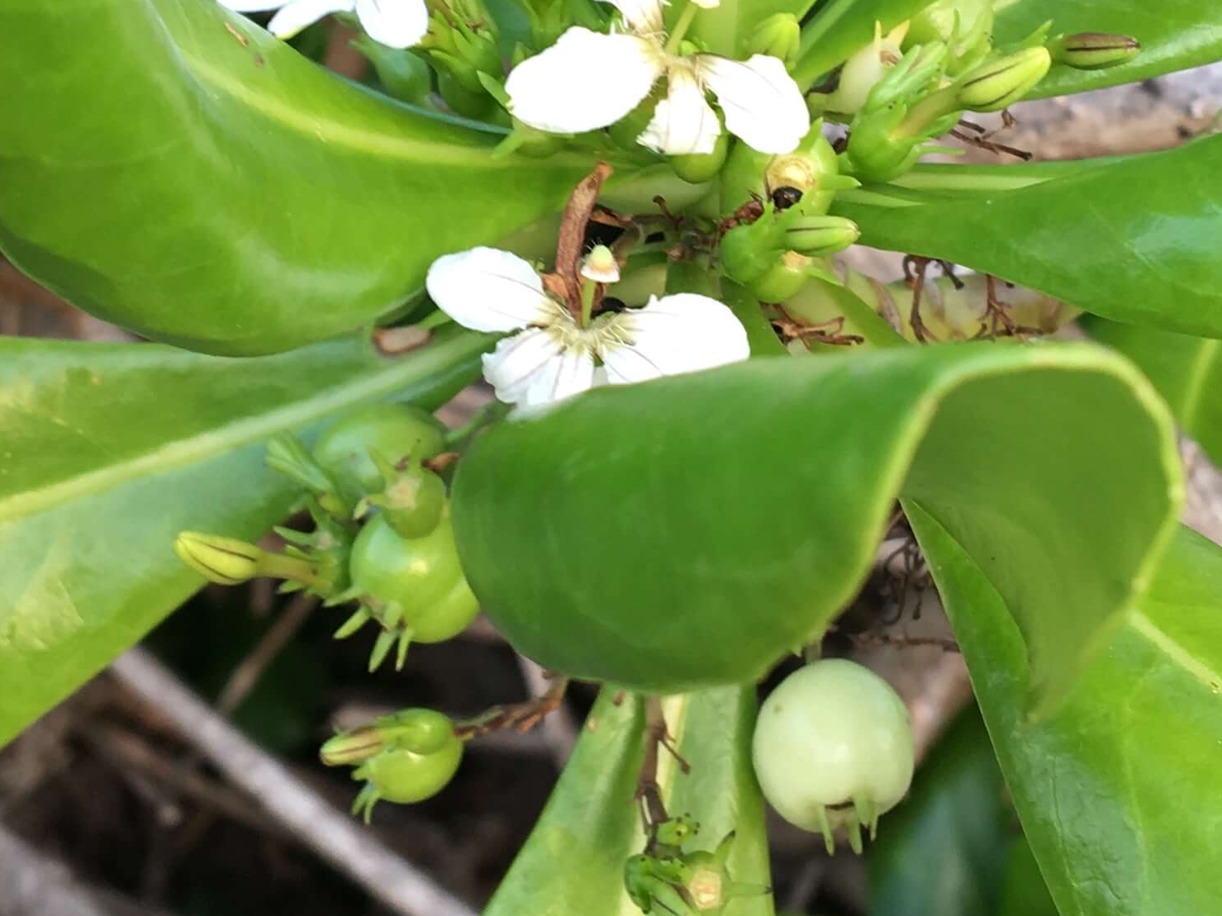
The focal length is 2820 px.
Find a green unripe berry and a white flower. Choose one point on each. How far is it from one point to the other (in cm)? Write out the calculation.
Green unripe berry: at (834, 747), depth ≈ 21.3 cm
White flower: at (571, 341), depth ≈ 20.2 cm
Difference across the image ≈ 3.7 cm
Depth difference = 21.3 - 20.2 = 1.1 cm
Total distance = sqrt(difference across the image^2 + depth difference^2) = sqrt(3.7^2 + 1.1^2) = 3.9 cm
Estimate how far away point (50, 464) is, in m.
0.214
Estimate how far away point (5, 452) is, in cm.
21.1
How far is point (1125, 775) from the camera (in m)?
0.200
